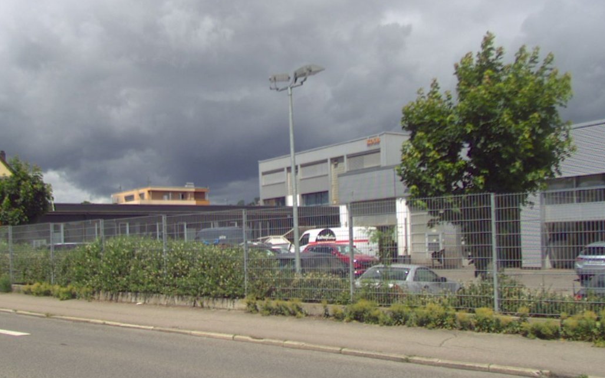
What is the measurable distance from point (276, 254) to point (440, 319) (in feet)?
11.7

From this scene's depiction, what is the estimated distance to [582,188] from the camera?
30.6 ft

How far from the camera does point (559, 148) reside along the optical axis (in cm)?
1192

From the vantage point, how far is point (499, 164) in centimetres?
1152

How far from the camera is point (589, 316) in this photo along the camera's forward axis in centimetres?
894

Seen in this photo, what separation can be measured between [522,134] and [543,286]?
9.94ft

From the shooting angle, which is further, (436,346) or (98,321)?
(98,321)

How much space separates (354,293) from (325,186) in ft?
177

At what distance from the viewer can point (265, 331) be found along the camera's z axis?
10.1m

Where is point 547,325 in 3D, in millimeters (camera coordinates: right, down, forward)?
(3475, 1940, 9009)

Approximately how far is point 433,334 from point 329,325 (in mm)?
1849

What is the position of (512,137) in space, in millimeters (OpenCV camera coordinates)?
(3650, -862, 11321)

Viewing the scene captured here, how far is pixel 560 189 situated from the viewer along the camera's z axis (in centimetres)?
937

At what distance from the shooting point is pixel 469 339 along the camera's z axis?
9.11 m

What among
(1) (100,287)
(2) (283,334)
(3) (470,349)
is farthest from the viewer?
(1) (100,287)

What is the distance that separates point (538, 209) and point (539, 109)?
2697mm

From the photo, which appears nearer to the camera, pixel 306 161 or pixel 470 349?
pixel 470 349

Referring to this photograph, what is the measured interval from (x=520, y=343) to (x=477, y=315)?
1.12 metres

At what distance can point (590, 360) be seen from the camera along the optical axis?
305 inches

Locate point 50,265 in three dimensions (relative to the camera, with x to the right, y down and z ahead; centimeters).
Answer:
(-755, 219, 1668)

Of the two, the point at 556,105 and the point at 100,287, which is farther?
the point at 100,287

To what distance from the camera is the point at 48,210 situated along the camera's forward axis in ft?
77.0

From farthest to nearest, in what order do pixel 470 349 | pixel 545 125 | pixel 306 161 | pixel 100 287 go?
1. pixel 306 161
2. pixel 100 287
3. pixel 545 125
4. pixel 470 349
